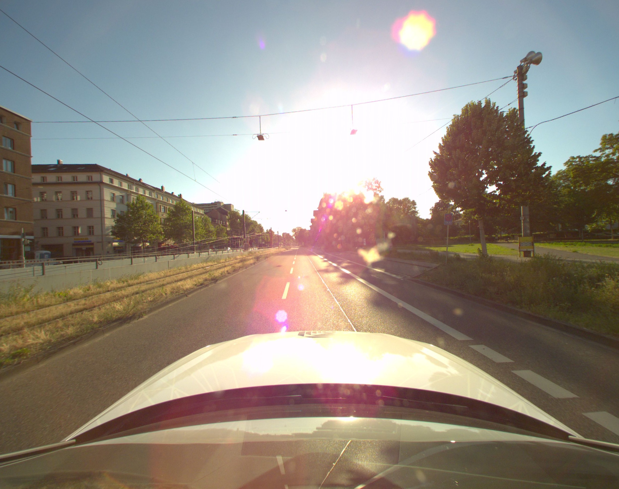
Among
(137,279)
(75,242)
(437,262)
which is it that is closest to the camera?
(137,279)

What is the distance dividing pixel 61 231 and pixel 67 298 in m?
55.9

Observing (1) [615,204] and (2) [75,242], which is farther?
(2) [75,242]

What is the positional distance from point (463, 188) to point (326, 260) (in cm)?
1308

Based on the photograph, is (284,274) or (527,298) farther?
(284,274)

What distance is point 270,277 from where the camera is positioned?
1108 centimetres

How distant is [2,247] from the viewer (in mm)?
29379

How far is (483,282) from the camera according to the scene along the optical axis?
712 centimetres

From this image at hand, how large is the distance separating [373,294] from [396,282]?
2535 millimetres

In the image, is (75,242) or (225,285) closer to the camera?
(225,285)

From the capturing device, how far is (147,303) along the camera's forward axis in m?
5.58

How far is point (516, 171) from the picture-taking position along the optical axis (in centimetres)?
922

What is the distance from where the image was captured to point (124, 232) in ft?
139

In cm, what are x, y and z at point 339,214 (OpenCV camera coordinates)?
(801, -874, 7114)

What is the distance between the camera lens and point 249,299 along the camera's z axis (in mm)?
6640

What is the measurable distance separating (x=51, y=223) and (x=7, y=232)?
18.0 metres

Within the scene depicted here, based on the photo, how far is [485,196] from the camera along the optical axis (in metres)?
11.0

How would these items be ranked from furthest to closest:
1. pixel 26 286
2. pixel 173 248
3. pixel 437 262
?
pixel 173 248 > pixel 437 262 > pixel 26 286

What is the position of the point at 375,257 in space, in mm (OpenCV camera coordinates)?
(5765, 1376, 21725)

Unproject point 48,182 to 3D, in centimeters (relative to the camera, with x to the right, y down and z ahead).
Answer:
(-5133, -1155, 4479)

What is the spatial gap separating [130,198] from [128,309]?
198ft

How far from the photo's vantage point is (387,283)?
348 inches

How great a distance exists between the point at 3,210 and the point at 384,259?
46.9 meters
